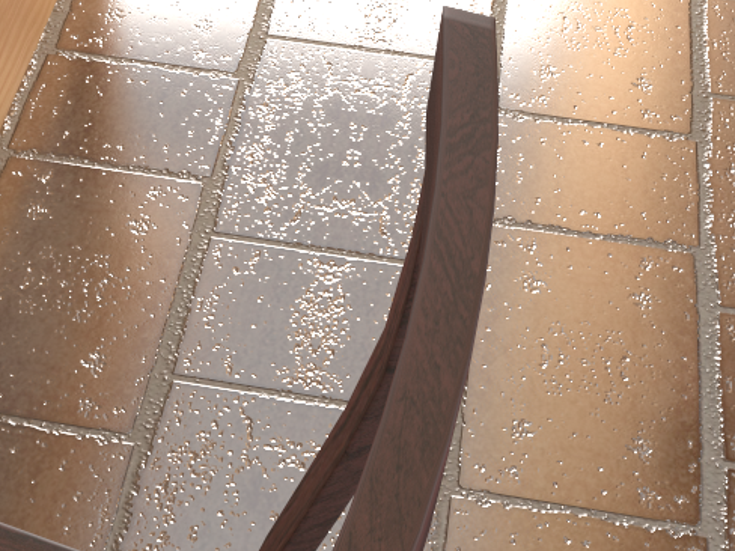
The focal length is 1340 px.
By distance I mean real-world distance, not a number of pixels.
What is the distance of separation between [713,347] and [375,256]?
54cm

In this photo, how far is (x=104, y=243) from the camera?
2.16 metres

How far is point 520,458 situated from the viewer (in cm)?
195

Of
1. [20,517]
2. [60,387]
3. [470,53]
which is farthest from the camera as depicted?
[60,387]

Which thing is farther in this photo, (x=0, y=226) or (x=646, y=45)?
(x=646, y=45)

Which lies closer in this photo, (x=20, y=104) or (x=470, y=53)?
(x=470, y=53)

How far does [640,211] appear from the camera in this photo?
7.56 ft

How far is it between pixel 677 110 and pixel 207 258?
3.00 feet

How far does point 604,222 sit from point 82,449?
37.6 inches

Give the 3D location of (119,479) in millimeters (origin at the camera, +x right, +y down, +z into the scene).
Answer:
(-351, 289, 1860)

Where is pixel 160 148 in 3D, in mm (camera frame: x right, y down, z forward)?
(-359, -220, 2316)

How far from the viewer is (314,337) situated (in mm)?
2062

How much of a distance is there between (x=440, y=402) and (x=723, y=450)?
5.65ft

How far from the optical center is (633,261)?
2227mm

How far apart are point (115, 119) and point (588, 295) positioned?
2.86 ft

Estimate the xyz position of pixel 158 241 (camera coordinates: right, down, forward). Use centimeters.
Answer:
(-34, -6, 217)

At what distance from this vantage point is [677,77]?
100 inches

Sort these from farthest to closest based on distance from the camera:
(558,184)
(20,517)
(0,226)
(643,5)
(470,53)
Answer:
1. (643,5)
2. (558,184)
3. (0,226)
4. (20,517)
5. (470,53)

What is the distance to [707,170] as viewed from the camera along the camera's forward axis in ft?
7.82

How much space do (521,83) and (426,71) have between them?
0.57 feet

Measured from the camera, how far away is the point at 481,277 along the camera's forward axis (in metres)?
0.38

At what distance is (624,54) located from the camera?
2.58 meters

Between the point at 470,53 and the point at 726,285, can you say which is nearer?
the point at 470,53
